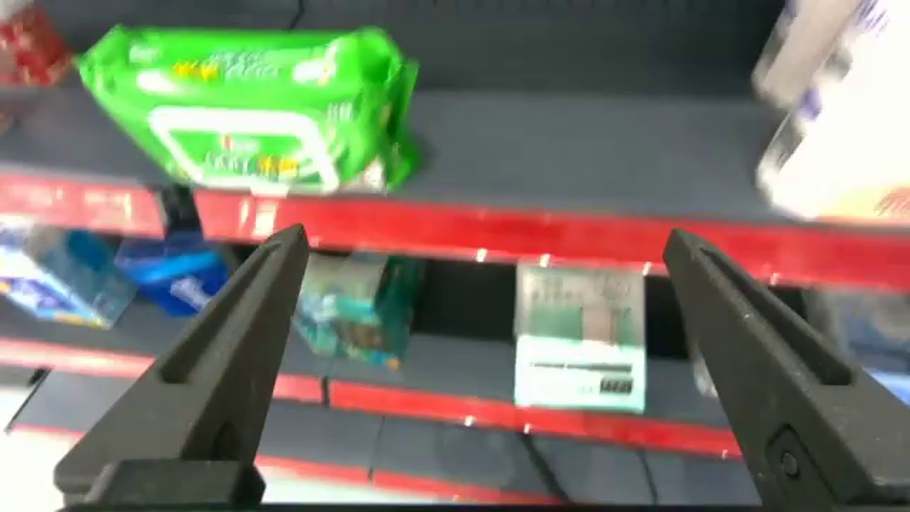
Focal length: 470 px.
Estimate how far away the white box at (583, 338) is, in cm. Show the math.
Actual span ≈ 17.6 cm
Edge pixels: (514, 337), (645, 340)
Span in pixels = √((645 − 514)² + (340 − 337)²) = 131 px
Distance = focal length × actual span / span in pixels = 470 × 17.6 / 131 = 63.1 cm
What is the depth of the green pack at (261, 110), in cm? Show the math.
Actual span ≈ 20.0 cm
Edge pixels: (105, 109), (405, 111)
Span in pixels = √((405 − 105)² + (111 − 109)²) = 300 px
Distance = focal length × actual span / span in pixels = 470 × 20.0 / 300 = 31.3 cm
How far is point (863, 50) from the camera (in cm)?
23.5
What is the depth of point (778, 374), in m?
0.082
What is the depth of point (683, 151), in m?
0.360
